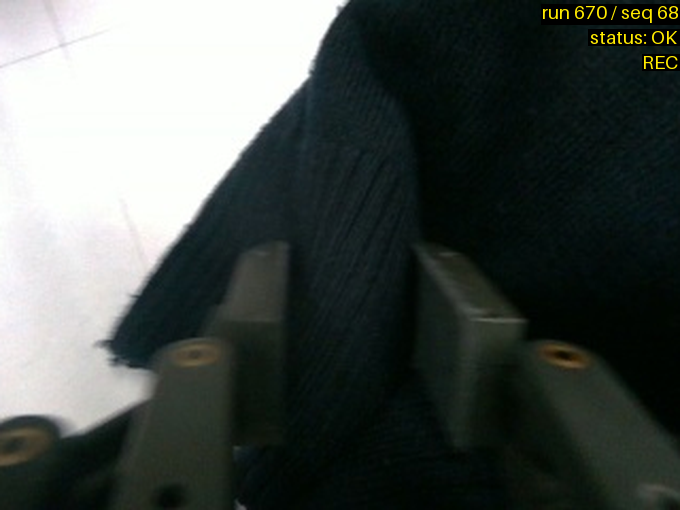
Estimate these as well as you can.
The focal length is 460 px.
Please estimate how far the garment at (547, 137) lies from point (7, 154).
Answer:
14.3cm.
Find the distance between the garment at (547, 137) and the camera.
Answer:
9.8cm.
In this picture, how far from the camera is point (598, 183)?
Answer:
9.6cm.
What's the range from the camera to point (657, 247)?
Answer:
9.4cm.
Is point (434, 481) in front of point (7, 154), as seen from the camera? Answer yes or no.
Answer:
Yes.
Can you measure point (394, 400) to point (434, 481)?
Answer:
1.6cm.
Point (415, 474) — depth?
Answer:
8.5cm.
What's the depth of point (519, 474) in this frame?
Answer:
7.3cm.
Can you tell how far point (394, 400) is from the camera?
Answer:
9.1cm.
